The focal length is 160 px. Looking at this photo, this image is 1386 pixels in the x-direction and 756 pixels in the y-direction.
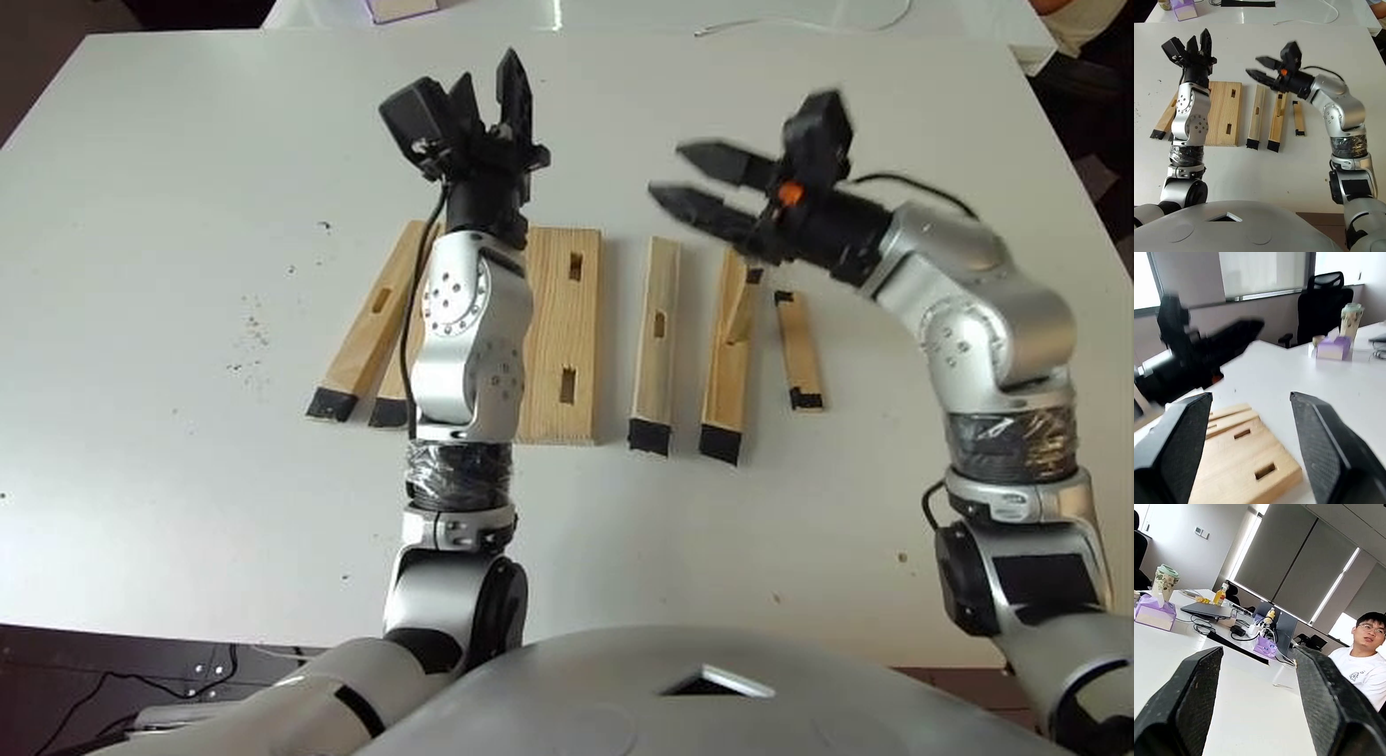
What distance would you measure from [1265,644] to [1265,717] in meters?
0.435

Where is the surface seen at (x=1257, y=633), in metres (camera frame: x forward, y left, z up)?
(0.887, 0.013, -0.023)

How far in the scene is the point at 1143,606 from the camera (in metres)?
0.448

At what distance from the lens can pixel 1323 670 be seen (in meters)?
0.066

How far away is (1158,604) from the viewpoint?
0.478 m

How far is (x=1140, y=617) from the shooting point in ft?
1.476

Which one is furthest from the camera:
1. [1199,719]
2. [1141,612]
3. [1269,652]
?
[1269,652]

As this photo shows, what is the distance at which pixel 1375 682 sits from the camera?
937mm

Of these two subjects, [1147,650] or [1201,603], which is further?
[1201,603]

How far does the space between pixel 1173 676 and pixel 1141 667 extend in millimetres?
318

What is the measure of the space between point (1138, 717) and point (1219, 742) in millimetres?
248

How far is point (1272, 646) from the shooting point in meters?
0.780

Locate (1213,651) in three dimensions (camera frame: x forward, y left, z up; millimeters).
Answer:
(87, 26, -12)

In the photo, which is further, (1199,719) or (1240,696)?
(1240,696)

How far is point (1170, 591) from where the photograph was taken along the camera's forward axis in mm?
679

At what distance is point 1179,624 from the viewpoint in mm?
589

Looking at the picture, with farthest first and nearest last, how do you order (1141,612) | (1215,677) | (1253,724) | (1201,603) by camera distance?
1. (1201,603)
2. (1141,612)
3. (1253,724)
4. (1215,677)

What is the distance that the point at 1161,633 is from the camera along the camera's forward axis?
1.520 feet

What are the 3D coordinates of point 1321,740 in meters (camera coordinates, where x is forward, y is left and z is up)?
(0.061, -0.024, -0.043)

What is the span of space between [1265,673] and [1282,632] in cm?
44.0

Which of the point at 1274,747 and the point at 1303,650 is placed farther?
the point at 1274,747

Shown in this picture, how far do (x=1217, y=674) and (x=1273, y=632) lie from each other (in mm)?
836

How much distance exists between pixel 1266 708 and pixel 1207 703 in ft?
1.167
